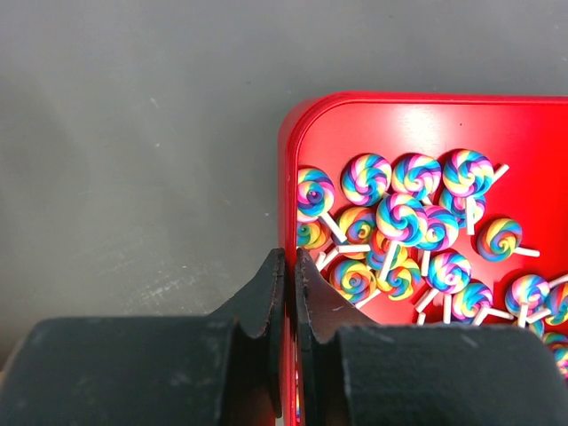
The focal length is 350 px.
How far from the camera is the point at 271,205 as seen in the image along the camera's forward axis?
7.98 inches

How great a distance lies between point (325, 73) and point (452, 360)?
0.188 meters

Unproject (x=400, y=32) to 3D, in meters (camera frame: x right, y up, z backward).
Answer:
(0.063, 0.102, -0.194)

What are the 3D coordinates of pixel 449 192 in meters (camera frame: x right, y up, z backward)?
(0.084, 0.011, -0.180)

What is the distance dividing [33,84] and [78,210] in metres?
0.071

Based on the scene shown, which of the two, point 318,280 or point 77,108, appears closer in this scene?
point 318,280

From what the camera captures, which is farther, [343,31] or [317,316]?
[343,31]

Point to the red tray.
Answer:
(293, 142)

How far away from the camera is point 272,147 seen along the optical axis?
198 mm

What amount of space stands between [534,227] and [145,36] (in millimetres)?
239

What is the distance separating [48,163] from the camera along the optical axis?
0.192 metres

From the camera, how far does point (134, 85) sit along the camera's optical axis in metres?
0.189

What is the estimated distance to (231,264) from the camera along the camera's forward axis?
0.206 m

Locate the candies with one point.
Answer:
(398,217)

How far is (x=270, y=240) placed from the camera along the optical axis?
0.205m

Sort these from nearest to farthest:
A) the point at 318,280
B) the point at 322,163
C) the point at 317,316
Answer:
the point at 317,316, the point at 318,280, the point at 322,163

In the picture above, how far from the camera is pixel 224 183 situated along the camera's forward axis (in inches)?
7.84

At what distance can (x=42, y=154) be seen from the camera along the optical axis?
0.191m

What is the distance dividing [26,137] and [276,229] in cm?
14.8
